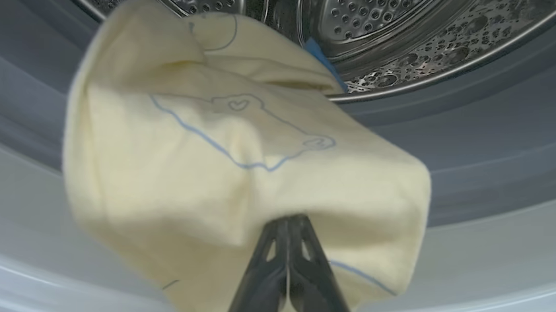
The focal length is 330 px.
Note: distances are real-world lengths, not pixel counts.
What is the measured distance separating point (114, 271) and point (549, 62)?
0.701 ft

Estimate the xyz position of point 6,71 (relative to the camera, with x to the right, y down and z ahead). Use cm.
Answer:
(-7.6, -2.4, 9.2)

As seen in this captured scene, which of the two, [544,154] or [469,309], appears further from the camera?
[469,309]

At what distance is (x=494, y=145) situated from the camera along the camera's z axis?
0.383ft

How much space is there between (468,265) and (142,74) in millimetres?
161

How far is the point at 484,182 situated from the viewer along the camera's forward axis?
0.364 feet

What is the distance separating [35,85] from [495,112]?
163 millimetres

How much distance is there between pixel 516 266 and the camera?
0.467 feet

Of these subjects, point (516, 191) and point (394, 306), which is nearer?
point (516, 191)

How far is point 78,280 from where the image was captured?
0.15 m

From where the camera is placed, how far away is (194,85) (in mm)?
135

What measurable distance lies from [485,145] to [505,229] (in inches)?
1.54

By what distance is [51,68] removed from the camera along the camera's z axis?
105 millimetres

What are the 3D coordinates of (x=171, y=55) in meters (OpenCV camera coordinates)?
(-0.045, -0.042, 0.140)

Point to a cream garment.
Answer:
(236,163)

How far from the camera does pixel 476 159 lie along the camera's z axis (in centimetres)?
11.4

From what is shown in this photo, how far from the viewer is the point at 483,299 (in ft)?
0.51
